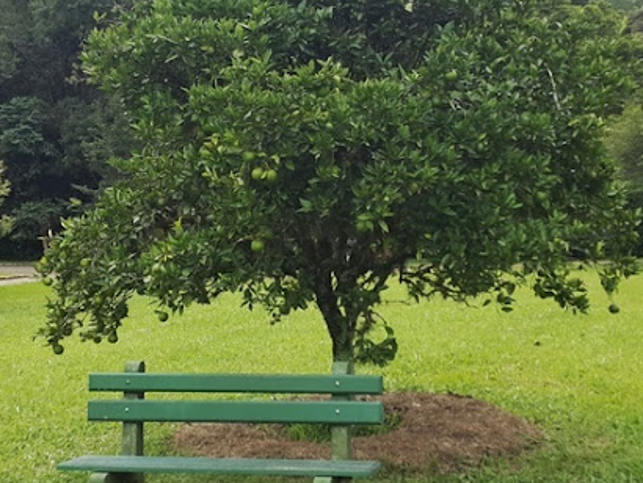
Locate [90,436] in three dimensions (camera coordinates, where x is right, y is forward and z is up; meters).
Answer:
(-1.94, 7.13, -1.64)

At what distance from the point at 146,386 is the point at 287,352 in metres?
6.45

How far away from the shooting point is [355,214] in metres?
4.63

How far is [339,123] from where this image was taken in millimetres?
4476

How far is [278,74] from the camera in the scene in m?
4.70

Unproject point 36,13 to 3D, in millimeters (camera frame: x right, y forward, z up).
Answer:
(-14123, 41540, 11323)

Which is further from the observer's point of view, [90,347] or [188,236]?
[90,347]

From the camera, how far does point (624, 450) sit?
624 cm

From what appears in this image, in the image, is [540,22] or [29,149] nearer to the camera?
[540,22]

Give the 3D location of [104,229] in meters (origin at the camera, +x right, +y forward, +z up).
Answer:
(-1.37, 5.31, 0.07)

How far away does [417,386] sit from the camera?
8765mm

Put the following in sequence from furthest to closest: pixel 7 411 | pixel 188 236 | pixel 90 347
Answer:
pixel 90 347 → pixel 7 411 → pixel 188 236

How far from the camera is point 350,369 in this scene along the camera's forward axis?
4861mm

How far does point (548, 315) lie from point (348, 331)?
894 centimetres

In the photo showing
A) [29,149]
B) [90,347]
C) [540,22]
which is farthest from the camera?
[29,149]

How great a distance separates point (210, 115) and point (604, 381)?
232 inches

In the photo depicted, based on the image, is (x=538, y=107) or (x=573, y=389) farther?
(x=573, y=389)

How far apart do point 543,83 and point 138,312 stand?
529 inches

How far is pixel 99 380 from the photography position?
506 centimetres

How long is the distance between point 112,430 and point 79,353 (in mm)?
4777

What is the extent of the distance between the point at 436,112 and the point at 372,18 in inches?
46.2

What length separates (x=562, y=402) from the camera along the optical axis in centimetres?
788

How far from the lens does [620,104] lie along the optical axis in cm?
597
